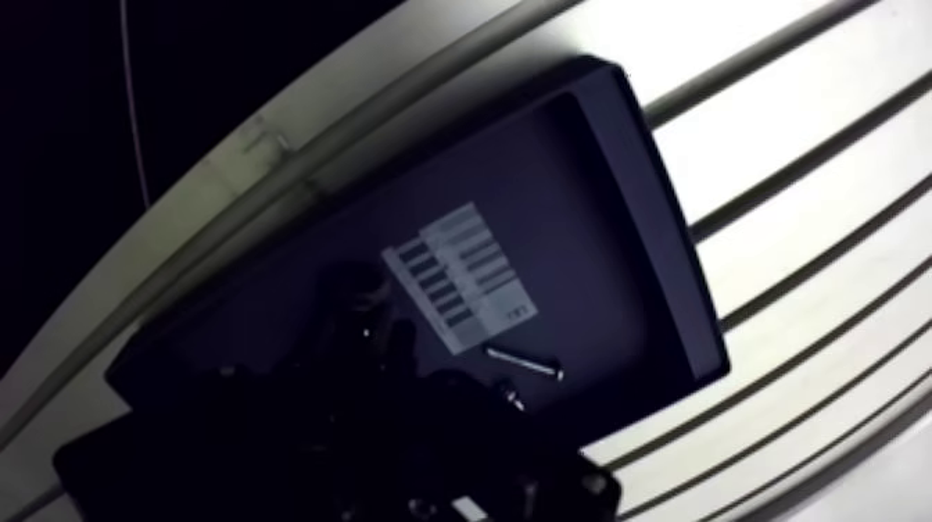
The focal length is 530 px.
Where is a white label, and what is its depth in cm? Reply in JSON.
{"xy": [458, 278], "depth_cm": 18.4}
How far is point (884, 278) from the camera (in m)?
0.203
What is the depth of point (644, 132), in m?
0.138
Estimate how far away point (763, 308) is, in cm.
20.8
